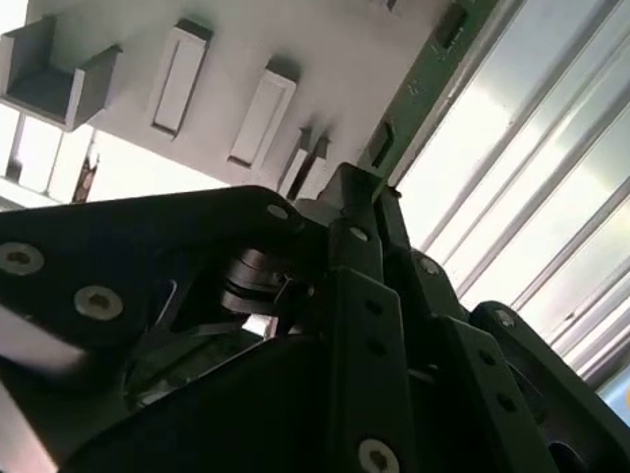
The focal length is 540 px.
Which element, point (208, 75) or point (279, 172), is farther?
point (279, 172)

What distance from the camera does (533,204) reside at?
31.0cm

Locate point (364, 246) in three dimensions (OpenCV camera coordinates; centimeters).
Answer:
(1.1, 0.2, 12.3)

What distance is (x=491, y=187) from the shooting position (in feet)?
1.00

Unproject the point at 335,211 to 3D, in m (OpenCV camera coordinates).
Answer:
(0.006, -0.007, 0.141)

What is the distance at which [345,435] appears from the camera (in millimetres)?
66

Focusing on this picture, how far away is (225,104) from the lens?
280 mm

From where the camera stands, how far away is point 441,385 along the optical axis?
0.310 ft

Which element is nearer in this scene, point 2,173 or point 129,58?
point 129,58

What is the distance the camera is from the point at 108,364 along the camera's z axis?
7.1cm

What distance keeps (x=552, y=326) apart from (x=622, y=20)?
197 millimetres

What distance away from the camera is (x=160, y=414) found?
0.07m

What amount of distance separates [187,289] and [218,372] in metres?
0.03

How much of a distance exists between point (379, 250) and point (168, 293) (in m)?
0.05

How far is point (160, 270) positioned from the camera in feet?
0.30

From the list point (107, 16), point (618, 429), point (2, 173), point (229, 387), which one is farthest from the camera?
point (2, 173)

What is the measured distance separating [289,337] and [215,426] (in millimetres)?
24

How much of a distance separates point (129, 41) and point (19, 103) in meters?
0.06

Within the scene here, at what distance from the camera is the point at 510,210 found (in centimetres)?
31.3

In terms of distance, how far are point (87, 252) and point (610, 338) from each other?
37.1cm

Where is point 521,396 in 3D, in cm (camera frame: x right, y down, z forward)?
(3.5, 2.7, 9.0)

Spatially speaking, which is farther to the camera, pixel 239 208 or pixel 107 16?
pixel 107 16

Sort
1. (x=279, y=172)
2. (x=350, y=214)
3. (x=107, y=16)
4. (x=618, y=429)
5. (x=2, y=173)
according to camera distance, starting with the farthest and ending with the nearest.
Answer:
(x=2, y=173) → (x=279, y=172) → (x=107, y=16) → (x=350, y=214) → (x=618, y=429)
